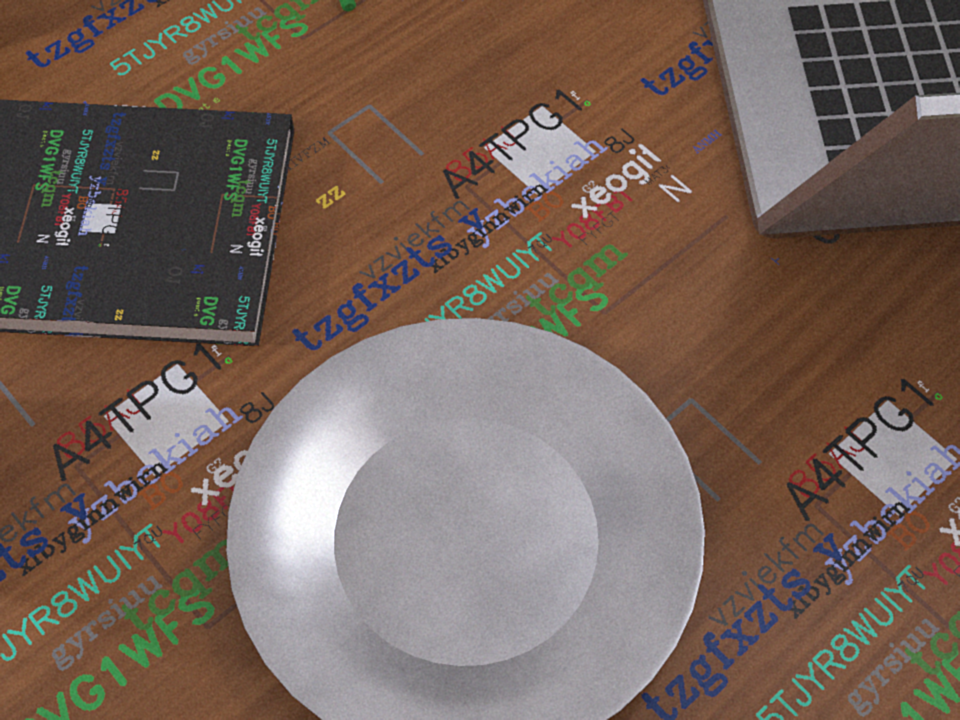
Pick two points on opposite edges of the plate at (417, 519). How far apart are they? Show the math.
Real size: about 19.6 cm
Edge pixels: (228, 519), (702, 519)
Apparent size = 702 - 228 = 474 px
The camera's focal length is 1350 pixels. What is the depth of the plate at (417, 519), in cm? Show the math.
Depth = focal length * real size / apparent size = 1350 * 19.6 / 474 = 55.8 cm
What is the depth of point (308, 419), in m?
0.586
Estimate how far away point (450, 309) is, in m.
0.632
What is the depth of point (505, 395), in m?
0.600
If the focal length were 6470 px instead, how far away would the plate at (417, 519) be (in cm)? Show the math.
Depth = focal length * real size / apparent size = 6470 * 19.6 / 474 = 267.5 cm
